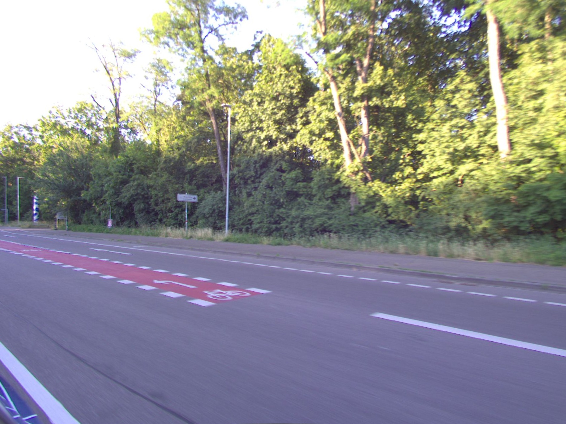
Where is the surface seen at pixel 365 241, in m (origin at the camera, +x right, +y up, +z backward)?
(3.84, -1.32, -16.35)

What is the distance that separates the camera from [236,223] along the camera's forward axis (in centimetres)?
2330

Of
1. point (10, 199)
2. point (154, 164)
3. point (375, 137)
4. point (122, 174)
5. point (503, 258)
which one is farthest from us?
point (10, 199)

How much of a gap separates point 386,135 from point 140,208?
20980 mm

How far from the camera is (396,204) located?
1614 cm

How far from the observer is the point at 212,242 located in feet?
73.7

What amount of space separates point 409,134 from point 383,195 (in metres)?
5.18

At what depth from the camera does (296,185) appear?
21230mm

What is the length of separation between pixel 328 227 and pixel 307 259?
4859 millimetres

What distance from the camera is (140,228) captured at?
118 ft

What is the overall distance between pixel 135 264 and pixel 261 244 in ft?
30.0

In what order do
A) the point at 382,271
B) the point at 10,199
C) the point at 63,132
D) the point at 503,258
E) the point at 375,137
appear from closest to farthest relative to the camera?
1. the point at 382,271
2. the point at 503,258
3. the point at 375,137
4. the point at 63,132
5. the point at 10,199

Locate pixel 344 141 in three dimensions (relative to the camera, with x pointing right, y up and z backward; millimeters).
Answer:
(3260, 3662, -18861)

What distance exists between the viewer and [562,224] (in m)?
13.6

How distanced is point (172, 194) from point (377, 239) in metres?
18.5

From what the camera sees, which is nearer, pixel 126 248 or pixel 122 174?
pixel 126 248

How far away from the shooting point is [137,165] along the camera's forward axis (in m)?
33.1

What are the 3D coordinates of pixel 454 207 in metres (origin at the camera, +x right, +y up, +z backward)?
(7.69, 0.21, -15.93)

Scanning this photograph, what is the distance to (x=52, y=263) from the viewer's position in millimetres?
11839

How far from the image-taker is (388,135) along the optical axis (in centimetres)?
1954

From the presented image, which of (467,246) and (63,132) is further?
(63,132)

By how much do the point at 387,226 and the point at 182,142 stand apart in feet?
73.7
